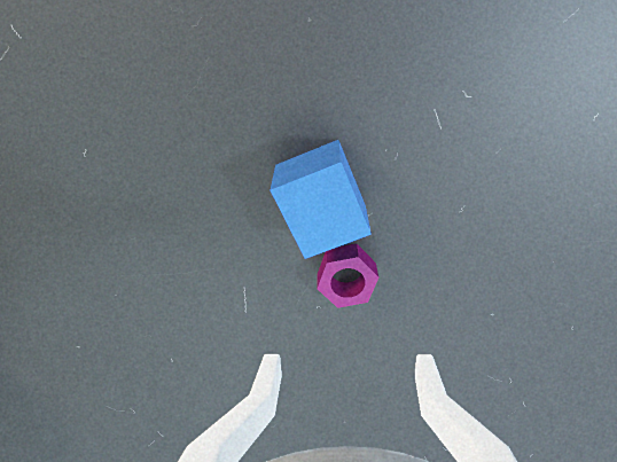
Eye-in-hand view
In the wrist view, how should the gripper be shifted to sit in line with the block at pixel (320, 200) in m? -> Left by 0.014 meters, then up by 0.023 meters
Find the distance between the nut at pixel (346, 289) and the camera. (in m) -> 0.308 meters
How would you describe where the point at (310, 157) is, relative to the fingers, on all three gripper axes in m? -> Left by 0.020 meters, then up by 0.036 meters, then forward by 0.119 meters
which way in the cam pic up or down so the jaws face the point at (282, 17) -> Up
